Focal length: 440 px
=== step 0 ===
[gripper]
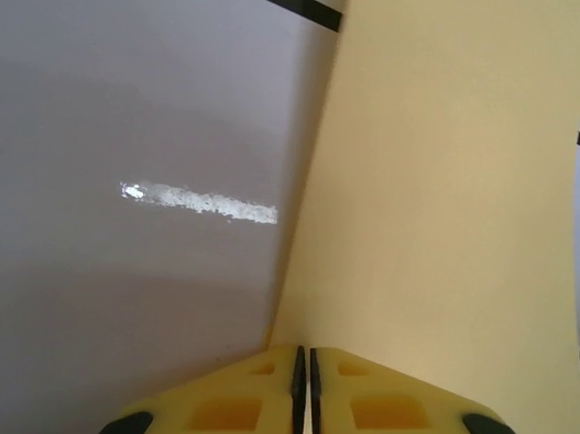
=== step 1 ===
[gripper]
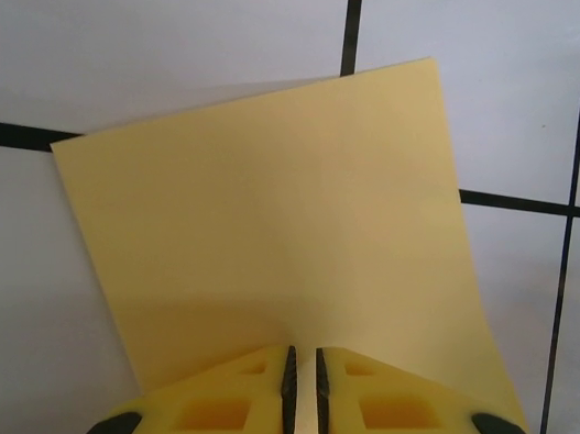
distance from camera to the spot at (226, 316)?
9.4 cm, roughly.
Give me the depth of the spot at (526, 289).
Looks like 14.3 cm.
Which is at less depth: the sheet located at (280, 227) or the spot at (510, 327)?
Pretty sure it's the sheet located at (280, 227).
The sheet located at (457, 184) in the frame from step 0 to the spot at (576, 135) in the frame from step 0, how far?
Around 5.4 cm.
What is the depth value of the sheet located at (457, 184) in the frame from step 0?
Approximately 11.2 cm.
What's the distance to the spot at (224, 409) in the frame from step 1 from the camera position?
The spot at (224, 409) in the frame from step 1 sits about 7.2 cm away.
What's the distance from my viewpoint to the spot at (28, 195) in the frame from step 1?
Roughly 7.6 cm from the viewpoint.
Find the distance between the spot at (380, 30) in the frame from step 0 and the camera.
I'd say 9.2 cm.
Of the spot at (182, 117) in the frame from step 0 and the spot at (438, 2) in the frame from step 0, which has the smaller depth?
I'd say the spot at (182, 117) in the frame from step 0.
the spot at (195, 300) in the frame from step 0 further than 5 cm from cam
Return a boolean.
True
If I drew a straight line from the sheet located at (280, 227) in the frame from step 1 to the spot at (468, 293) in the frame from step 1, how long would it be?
approx 6.6 cm
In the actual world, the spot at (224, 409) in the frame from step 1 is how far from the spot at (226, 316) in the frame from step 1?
About 2.5 cm apart.
